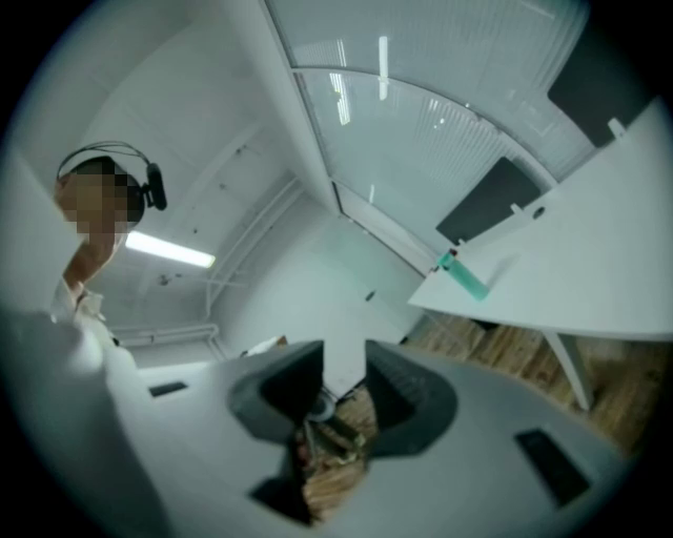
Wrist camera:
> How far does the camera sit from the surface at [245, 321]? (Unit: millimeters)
~2977 mm
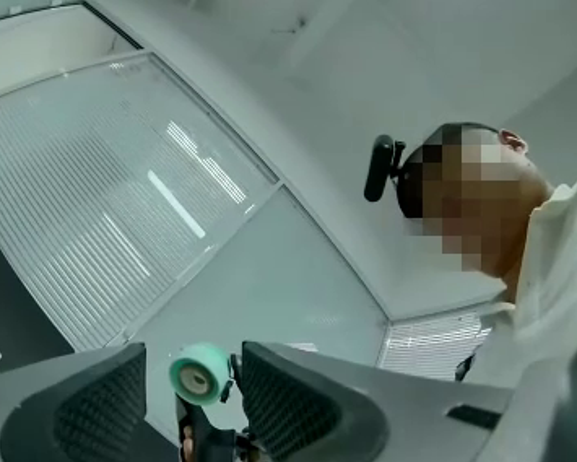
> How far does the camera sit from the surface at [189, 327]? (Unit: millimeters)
~849 mm
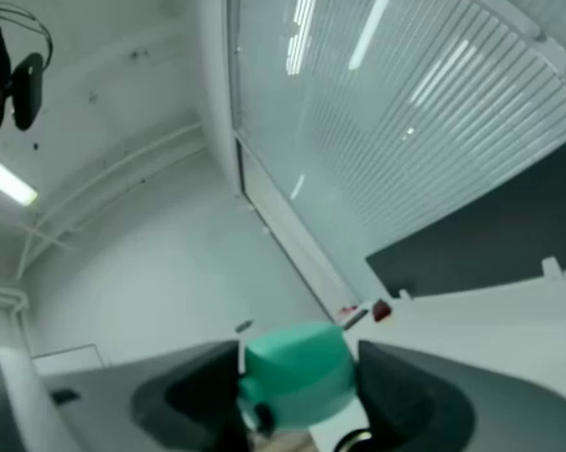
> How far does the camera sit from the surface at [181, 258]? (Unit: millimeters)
~2260 mm
